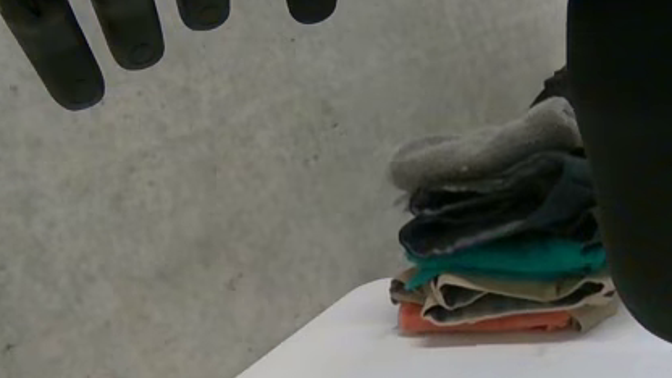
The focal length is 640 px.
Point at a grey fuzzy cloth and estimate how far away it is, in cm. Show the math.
Pixel: (430, 162)
Opposite edges: (477, 129), (492, 175)
Size in pixels = √((492 - 477)² + (175 - 129)²) = 48 px
Physical size ≈ 4.5 cm
Depth = focal length × physical size / size in pixels = 640 × 4.5 / 48 = 60.0 cm
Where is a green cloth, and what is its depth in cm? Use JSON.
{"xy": [545, 256], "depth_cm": 55.8}
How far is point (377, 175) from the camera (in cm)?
106.2
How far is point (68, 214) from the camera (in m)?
0.67
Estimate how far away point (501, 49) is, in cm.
144.3
